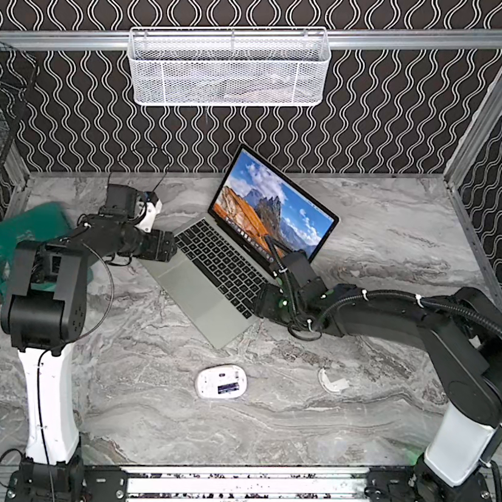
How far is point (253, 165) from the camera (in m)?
1.034
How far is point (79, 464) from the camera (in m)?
0.680
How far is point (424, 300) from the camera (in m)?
0.551
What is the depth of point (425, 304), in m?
0.551
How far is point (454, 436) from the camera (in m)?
0.580
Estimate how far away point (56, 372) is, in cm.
60.1
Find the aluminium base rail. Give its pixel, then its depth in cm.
(144, 496), 76.8 cm
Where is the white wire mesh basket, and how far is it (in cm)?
(184, 66), 104.0 cm
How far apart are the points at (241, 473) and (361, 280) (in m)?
0.484
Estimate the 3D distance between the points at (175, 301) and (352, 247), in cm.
43.9
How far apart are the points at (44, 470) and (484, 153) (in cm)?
117.5
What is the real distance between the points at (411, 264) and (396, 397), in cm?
32.0
